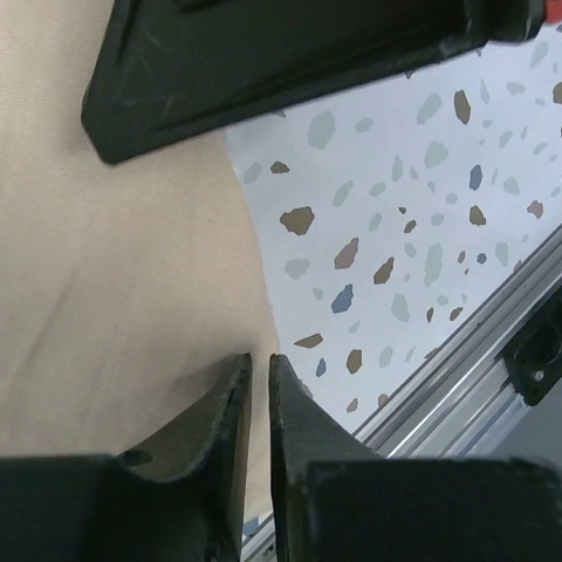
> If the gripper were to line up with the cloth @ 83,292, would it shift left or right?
Left.
